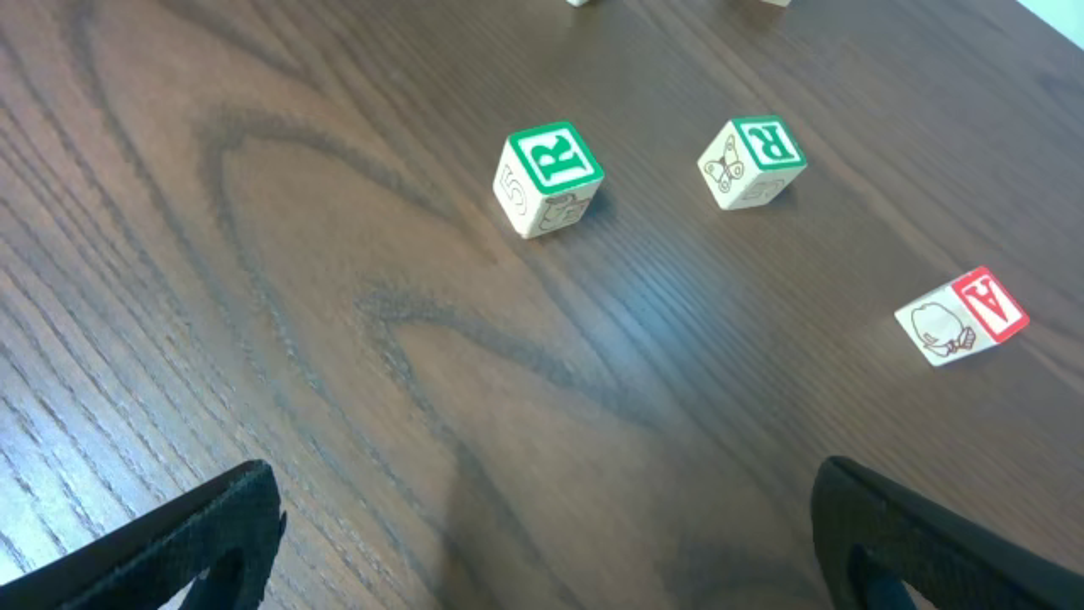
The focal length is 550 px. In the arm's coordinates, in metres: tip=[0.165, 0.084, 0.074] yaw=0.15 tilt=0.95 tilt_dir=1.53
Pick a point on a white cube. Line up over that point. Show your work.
White cube: pixel (966, 319)
Where the gripper would land: (466, 544)
Offset right in the picture ≈ 0.201 m
Offset up in the picture ≈ 0.090 m
Picture right, in the arm's axes = (cos(yaw), sin(yaw)) = (cos(0.15), sin(0.15)) = (0.989, 0.149)
Picture up, in the arm's axes = (-sin(yaw), cos(yaw)) = (-0.149, 0.989)
Move = offset right * picture right + offset up * picture up = 0.201 * (0.989, 0.149) + 0.090 * (-0.149, 0.989) = (0.185, 0.119) m
Target = tip + move = (0.165, 0.084) + (0.185, 0.119) = (0.350, 0.203) m
Distance to move = sqrt(0.185^2 + 0.119^2) = 0.220 m
Lined up before moving (within 0.02 m)? 0.220 >= 0.02, so no
